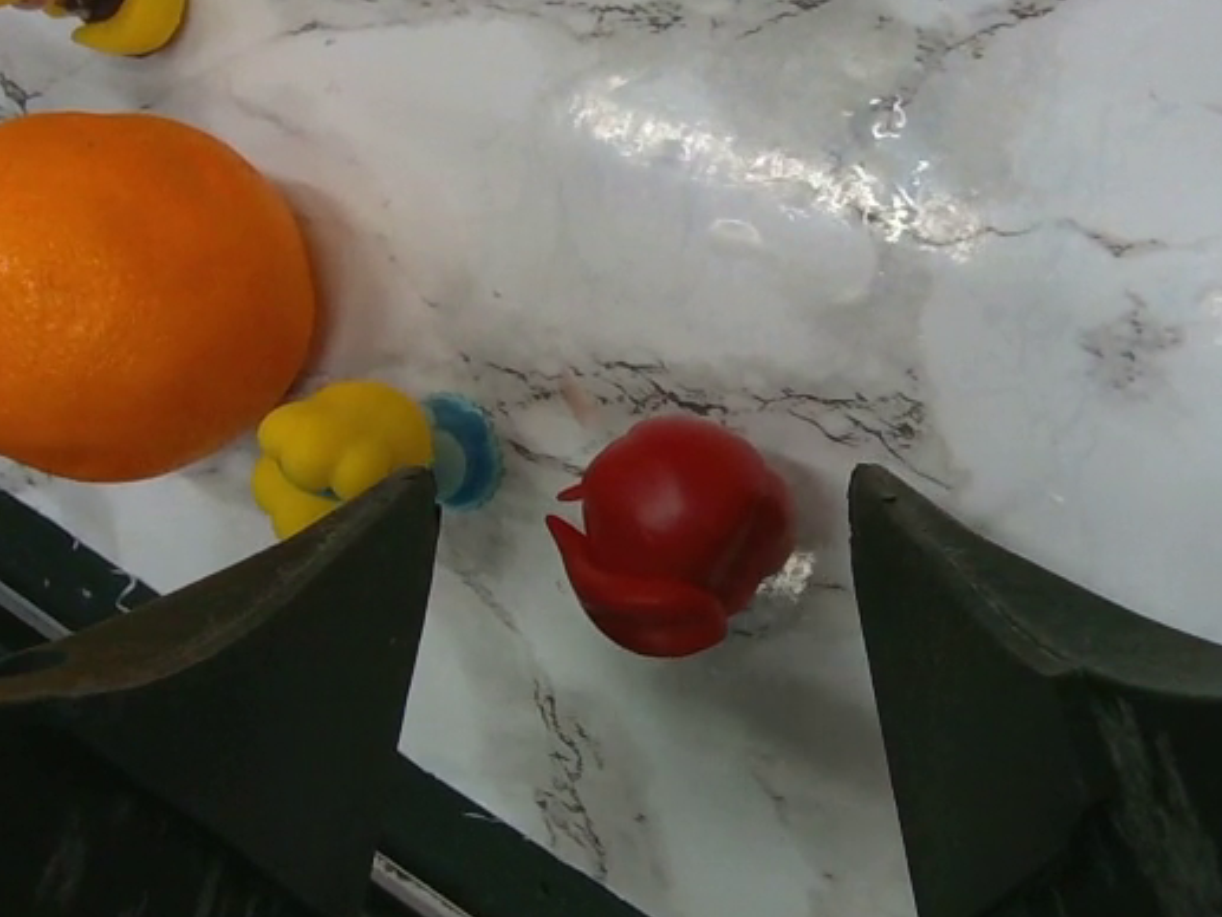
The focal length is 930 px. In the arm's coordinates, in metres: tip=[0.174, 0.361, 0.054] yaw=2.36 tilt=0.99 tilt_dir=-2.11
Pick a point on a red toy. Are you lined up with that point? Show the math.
Red toy: pixel (684, 504)
Where the gripper would land if it went straight down: (639, 491)
Offset right in the image ≈ 0.010 m
Offset up in the image ≈ -0.001 m
Image right, in the arm's axes = (cos(yaw), sin(yaw)) = (cos(2.36), sin(2.36)) = (-0.710, 0.704)
Image up, in the arm's axes = (-sin(yaw), cos(yaw)) = (-0.704, -0.710)
Move = offset right × image right + offset up × image up = 0.010 × (-0.710, 0.704) + (-0.001) × (-0.704, -0.710) = (-0.006, 0.008) m
New position = tip + move = (0.174, 0.361) + (-0.006, 0.008) = (0.168, 0.369) m
Distance to move = √((-0.006)² + 0.008²) = 0.010 m
Lined up (within 0.02 m)? 0.010 < 0.02, so yes
